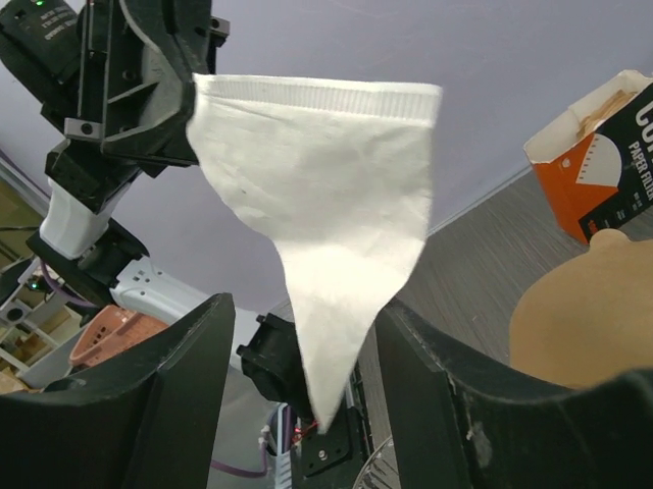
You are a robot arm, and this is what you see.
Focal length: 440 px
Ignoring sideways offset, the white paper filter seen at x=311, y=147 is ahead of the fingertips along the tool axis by 36 mm.
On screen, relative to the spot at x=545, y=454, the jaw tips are higher.
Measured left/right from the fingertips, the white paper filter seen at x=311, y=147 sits 3 mm to the right.
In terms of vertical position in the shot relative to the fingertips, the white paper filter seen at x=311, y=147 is further up.
